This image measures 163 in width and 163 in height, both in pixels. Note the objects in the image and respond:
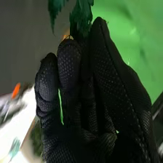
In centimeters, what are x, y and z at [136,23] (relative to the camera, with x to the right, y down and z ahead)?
(75.9, -45.2, 114.3)

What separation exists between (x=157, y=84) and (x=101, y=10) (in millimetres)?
1010

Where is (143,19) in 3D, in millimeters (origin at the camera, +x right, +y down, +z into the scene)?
(853, -482, 1131)

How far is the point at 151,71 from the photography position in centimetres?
117.5

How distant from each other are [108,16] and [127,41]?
331 mm

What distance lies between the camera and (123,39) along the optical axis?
3.829 ft

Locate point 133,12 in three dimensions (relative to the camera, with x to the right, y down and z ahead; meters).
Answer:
(0.715, -0.536, 1.137)

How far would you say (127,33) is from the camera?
3.793 feet

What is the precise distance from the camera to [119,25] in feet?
3.785

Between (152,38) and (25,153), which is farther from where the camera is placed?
(25,153)

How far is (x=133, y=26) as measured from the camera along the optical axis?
114.7 centimetres

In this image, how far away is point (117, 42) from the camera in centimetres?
117.2

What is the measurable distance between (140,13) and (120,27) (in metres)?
0.291

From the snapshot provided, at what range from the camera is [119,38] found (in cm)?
117.0

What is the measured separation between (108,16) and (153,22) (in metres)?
0.617

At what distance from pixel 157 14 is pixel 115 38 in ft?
1.890

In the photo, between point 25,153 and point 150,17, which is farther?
point 25,153

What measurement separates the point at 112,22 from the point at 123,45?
0.241 m

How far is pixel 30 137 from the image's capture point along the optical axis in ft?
8.230

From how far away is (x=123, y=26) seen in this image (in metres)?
1.153
